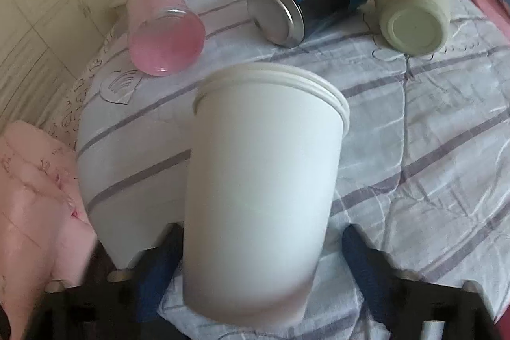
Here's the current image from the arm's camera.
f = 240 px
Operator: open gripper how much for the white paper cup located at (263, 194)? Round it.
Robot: In reality, the white paper cup located at (263, 194) is 6 centimetres wide.
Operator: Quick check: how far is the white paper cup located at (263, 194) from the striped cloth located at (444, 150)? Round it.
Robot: The white paper cup located at (263, 194) and the striped cloth located at (444, 150) sit about 12 centimetres from each other.
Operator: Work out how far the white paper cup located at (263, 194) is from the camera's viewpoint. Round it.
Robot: The white paper cup located at (263, 194) has a depth from the camera of 8 centimetres.
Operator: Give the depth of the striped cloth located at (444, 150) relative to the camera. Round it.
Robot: The distance from the camera to the striped cloth located at (444, 150) is 12 centimetres.
